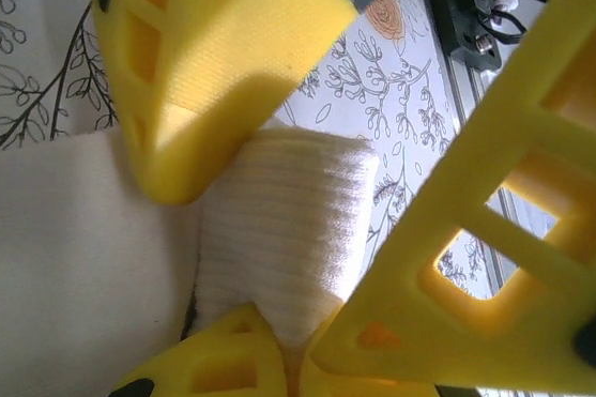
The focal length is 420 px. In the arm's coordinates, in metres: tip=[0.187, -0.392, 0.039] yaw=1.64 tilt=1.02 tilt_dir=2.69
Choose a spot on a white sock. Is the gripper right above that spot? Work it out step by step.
White sock: pixel (286, 230)
Going straight down, the gripper lands at: (233, 332)
Offset right in the image ≈ -0.012 m (measured parallel to the ground, though from here the point appears right of the landing spot)
Offset up in the image ≈ 0.018 m
Image right, in the arm's axes = (cos(yaw), sin(yaw)) = (cos(1.64), sin(1.64)) = (-0.069, 0.998)
Image up, in the arm's axes = (-sin(yaw), cos(yaw)) = (-0.998, -0.069)
Move = offset right · image right + offset up · image up = -0.012 · (-0.069, 0.998) + 0.018 · (-0.998, -0.069) = (-0.017, -0.013) m
New position = tip + move = (0.187, -0.392) + (-0.017, -0.013) = (0.170, -0.405) m
Distance to move = √((-0.017)² + (-0.013)²) = 0.021 m
Lined up (within 0.02 m)? 0.021 ≥ 0.02, so no
